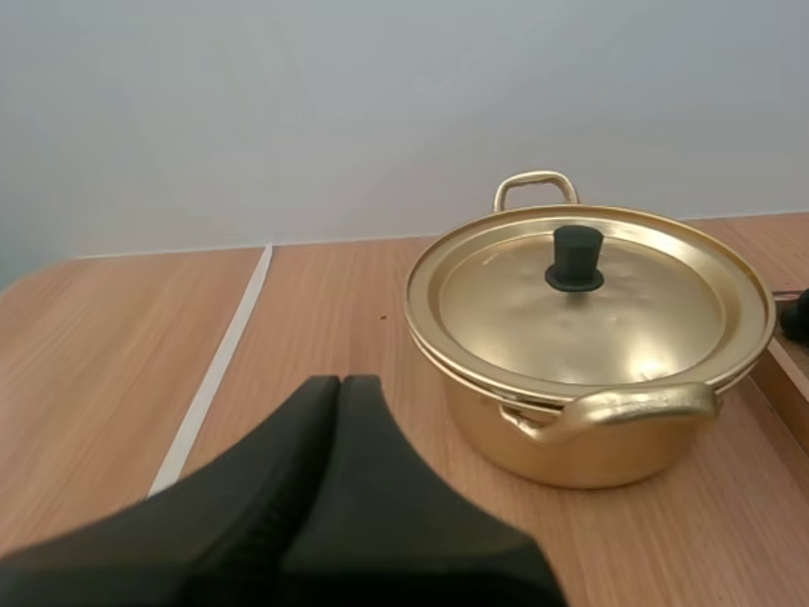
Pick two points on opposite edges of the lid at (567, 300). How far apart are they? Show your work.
Real size ≈ 16.1 cm
Edge pixels: (433, 246), (744, 371)
Size in the image = √((744 - 433)² + (371 - 246)²) = 335 px
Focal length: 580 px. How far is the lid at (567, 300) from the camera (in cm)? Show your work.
Depth = focal length · real size / size in the image = 580 · 16.1 / 335 = 27.9 cm
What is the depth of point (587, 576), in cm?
23.0
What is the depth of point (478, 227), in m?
0.334
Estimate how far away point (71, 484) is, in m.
0.291
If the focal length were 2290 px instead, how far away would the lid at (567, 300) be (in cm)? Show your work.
Depth = focal length · real size / size in the image = 2290 · 16.1 / 335 = 110.1 cm
